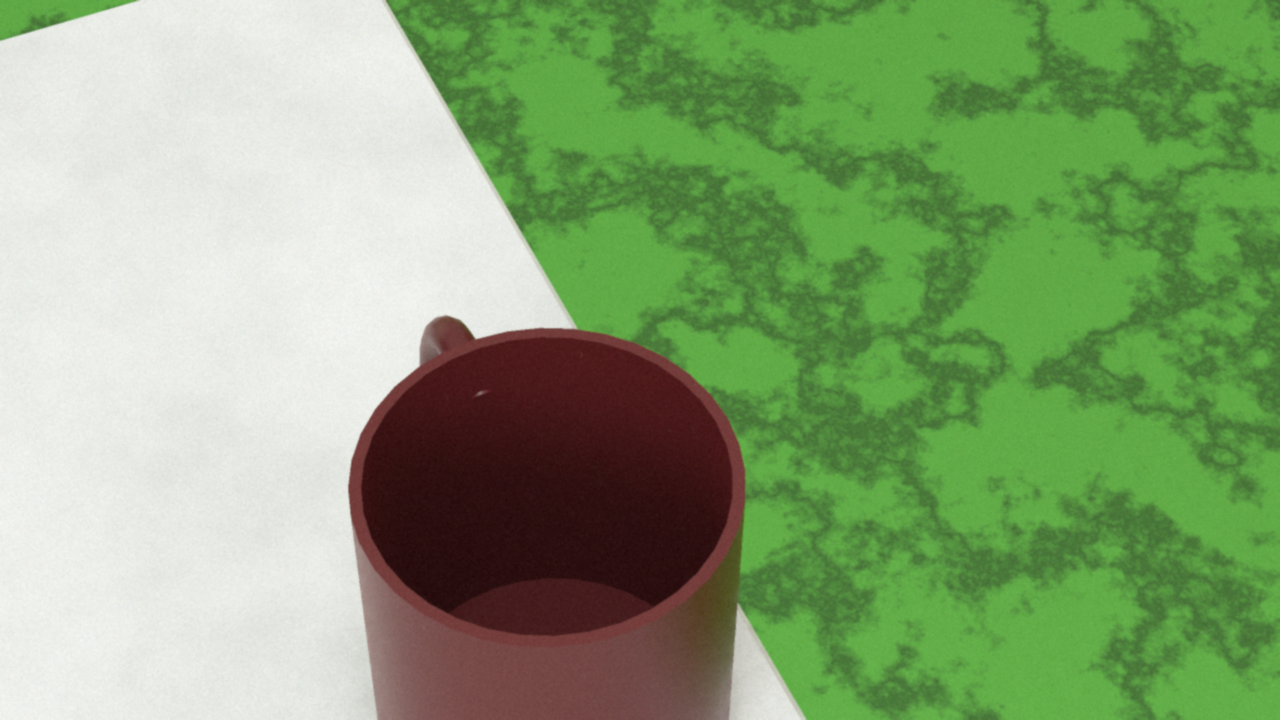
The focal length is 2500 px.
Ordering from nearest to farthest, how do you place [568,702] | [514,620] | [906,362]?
[568,702]
[514,620]
[906,362]

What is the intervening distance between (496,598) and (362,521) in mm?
116

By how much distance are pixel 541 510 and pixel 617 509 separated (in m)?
0.021

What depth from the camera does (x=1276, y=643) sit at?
1524mm

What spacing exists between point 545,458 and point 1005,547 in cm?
96.5

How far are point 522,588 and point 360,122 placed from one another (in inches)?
7.51

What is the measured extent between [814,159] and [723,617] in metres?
1.217

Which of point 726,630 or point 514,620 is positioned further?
point 514,620

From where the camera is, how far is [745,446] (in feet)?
5.301

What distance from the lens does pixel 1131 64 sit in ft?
6.056

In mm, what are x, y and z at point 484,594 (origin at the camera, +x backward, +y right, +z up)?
(-680, -42, -64)

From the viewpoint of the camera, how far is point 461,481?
2.090ft

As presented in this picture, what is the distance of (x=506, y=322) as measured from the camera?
74.6cm

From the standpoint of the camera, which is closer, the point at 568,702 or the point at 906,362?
the point at 568,702

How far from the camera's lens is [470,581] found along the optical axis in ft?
2.206

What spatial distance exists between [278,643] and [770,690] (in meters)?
0.133

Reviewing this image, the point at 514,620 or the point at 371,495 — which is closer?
the point at 371,495

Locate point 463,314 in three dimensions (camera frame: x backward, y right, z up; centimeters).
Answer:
(-74.8, -5.3, 1.4)

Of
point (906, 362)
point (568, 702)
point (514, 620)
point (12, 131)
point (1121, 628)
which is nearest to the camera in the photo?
point (568, 702)

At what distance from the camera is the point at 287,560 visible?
0.691 m

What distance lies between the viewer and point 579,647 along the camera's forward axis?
0.549 metres

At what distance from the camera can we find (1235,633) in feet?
5.015

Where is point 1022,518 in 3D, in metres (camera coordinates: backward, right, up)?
(-1.582, 0.242, -0.100)
